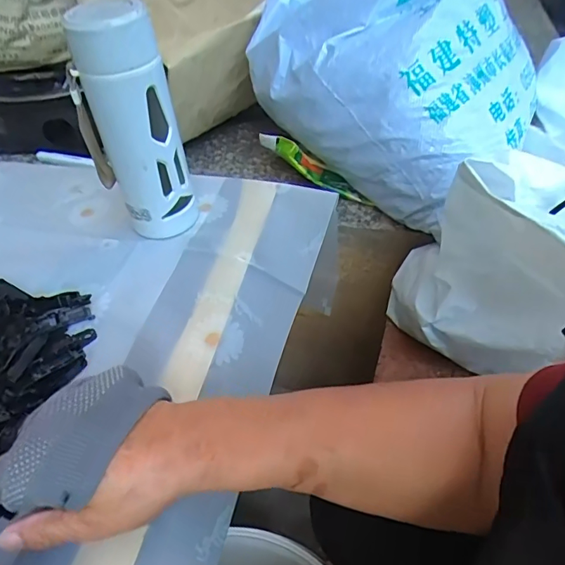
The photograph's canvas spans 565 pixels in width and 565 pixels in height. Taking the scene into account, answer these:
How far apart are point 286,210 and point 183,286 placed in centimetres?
15.3

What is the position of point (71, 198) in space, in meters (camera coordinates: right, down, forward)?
(-0.249, -0.100, 0.553)

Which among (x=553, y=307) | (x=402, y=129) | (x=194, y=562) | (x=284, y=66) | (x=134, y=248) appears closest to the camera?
(x=194, y=562)

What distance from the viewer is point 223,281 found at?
1.420 ft

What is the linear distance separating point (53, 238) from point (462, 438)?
1.428ft

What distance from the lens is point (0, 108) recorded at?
2.500ft

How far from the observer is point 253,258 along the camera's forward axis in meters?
0.461

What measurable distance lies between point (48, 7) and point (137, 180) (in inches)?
16.24

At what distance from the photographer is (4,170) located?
60.3 cm

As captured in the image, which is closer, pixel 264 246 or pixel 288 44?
pixel 264 246

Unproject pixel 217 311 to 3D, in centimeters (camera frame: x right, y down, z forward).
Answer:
(-5.7, 2.5, 41.5)

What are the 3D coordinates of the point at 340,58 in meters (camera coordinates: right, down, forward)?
(0.069, -0.269, 0.562)

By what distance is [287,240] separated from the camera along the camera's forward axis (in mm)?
495

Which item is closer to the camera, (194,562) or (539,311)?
(194,562)

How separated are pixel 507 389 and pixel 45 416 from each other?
0.967 ft

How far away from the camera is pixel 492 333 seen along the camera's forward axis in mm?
463

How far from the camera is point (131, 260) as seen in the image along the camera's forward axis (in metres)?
0.467

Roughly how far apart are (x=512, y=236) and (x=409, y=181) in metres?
0.171

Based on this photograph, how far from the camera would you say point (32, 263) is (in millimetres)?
475

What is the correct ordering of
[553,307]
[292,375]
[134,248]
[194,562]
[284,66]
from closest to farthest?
1. [194,562]
2. [553,307]
3. [134,248]
4. [284,66]
5. [292,375]

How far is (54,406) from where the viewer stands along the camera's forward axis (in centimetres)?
29.4

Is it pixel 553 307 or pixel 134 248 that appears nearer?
pixel 553 307

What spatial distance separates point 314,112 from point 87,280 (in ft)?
1.138
